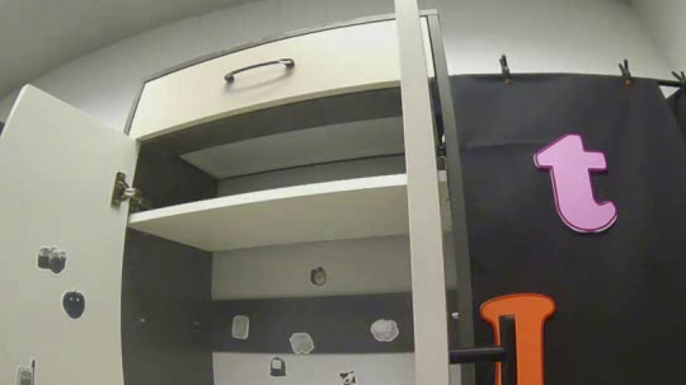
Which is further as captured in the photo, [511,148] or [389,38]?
[511,148]

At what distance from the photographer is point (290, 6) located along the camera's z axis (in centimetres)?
213.2

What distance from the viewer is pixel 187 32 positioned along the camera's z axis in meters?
2.233

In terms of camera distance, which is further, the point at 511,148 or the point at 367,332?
the point at 511,148

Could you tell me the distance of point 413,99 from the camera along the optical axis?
21.0cm

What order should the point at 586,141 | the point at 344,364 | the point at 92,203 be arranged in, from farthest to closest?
1. the point at 586,141
2. the point at 344,364
3. the point at 92,203

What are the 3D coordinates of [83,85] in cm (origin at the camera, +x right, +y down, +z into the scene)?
(-172.6, -92.0, 224.3)

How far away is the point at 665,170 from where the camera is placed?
0.783 m

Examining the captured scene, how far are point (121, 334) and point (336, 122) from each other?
20.51 inches

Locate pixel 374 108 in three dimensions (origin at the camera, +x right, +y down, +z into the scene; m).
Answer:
(0.044, -0.147, 0.609)

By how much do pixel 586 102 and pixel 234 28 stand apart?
191.8cm

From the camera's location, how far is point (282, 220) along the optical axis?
61.2 cm

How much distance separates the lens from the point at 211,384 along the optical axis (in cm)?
76.0

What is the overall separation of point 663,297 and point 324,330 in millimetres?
759

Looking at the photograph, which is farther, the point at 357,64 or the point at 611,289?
the point at 611,289

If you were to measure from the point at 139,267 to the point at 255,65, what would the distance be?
1.391 feet

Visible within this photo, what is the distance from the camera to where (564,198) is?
85.2 cm

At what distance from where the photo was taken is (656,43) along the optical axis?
1.532 metres

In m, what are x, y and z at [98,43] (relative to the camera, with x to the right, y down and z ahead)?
(-1.724, -1.308, 2.330)

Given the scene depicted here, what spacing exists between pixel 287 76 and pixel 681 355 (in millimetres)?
1002

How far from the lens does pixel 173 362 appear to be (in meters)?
0.666

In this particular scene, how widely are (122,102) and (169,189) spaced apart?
1749 mm

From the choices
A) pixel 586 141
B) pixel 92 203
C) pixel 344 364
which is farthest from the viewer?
pixel 586 141
